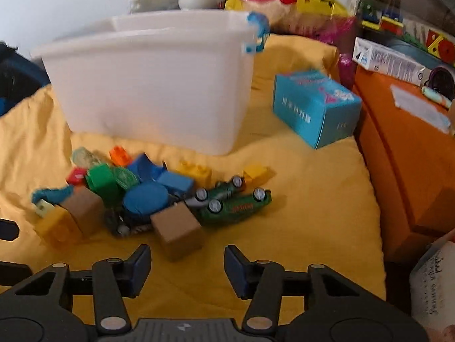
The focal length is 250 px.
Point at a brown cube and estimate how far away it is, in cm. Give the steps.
Position in the image: (180, 233)
Endpoints: (168, 207), (190, 252)
Size in the image = √((190 − 168)² + (252 − 207)²) = 50 px
True size ≈ 3.6 cm
Distance = focal length × true size ÷ size in the image = 250 × 3.6 ÷ 50 = 18.0 cm
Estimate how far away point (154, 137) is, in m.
0.258
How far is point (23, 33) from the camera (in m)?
0.677
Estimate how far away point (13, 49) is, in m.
0.525
